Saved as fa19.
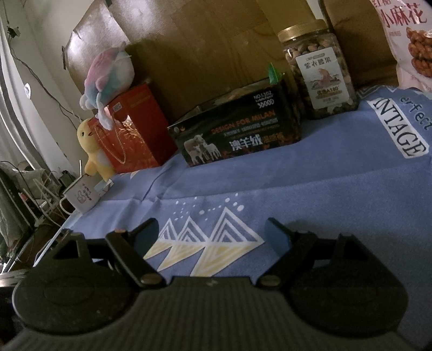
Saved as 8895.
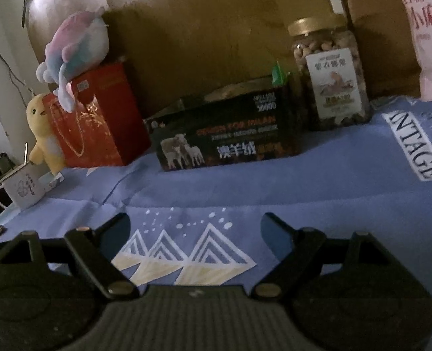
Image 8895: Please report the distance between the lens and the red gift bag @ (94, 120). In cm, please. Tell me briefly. The depth is 38.0 centimetres.
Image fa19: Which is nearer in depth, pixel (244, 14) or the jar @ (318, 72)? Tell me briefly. The jar @ (318, 72), by the look of it.
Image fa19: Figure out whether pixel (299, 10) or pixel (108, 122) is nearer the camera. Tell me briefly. Pixel (299, 10), I think.
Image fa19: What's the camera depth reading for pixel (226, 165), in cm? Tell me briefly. The camera is 26.7 centimetres from pixel (226, 165).
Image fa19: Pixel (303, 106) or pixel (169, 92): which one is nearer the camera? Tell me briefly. The closer one is pixel (303, 106).
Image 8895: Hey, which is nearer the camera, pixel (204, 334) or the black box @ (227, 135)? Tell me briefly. Pixel (204, 334) sits closer.
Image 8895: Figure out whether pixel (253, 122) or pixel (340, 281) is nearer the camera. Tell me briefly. Pixel (340, 281) is the nearer one.
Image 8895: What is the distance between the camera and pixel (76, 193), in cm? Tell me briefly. 35.1 centimetres or so.
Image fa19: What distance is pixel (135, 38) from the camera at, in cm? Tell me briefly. Roughly 37.8 centimetres from the viewpoint.
